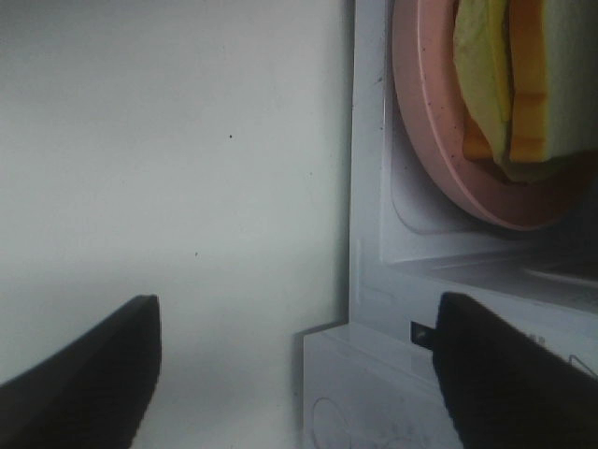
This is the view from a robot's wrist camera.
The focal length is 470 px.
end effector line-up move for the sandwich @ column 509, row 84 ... 132 millimeters to the right, then 40 millimeters up.
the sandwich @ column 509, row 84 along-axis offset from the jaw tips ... 189 millimeters.
